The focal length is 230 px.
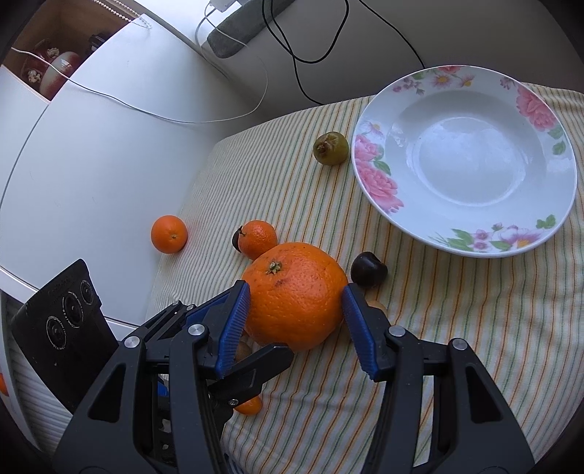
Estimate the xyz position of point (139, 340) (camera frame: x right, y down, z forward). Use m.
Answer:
(-0.058, 0.041, 0.063)

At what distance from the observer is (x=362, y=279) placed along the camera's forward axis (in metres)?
0.136

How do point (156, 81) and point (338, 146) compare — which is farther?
point (156, 81)

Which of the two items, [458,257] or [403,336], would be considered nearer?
[403,336]

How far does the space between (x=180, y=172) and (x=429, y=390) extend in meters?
0.503

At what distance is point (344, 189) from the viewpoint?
0.623 ft

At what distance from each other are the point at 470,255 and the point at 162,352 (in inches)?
5.49

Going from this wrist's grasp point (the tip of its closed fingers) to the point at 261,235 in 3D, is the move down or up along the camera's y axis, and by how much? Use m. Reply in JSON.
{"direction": "up", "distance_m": 0.032}

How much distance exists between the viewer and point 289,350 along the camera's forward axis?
9.8 cm

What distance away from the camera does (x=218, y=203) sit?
1.050ft

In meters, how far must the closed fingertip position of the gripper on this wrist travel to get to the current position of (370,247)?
0.065

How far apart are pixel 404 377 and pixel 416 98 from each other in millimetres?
205

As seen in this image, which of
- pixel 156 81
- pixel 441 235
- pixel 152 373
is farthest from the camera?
pixel 156 81

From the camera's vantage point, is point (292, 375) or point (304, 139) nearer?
point (292, 375)

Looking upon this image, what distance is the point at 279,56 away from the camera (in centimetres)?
36.2

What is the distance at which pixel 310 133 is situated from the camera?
0.251 meters

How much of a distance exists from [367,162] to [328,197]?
2.19 inches

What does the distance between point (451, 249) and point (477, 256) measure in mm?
15

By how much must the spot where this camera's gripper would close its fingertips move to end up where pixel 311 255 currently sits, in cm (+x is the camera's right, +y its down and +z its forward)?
(0.9, -2.2, 0.0)

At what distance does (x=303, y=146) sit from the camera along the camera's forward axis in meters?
0.248

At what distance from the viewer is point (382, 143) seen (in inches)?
6.17

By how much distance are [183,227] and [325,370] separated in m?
0.302

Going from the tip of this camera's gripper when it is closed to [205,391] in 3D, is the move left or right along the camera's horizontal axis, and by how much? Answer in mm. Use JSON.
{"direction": "left", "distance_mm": 29}

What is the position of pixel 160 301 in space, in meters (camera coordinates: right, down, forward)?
(-0.227, 0.122, 0.324)

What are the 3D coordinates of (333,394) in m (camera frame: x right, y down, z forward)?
(0.026, 0.109, 0.119)

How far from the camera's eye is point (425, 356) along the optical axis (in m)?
0.064

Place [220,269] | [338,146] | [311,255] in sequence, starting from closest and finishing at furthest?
1. [311,255]
2. [338,146]
3. [220,269]
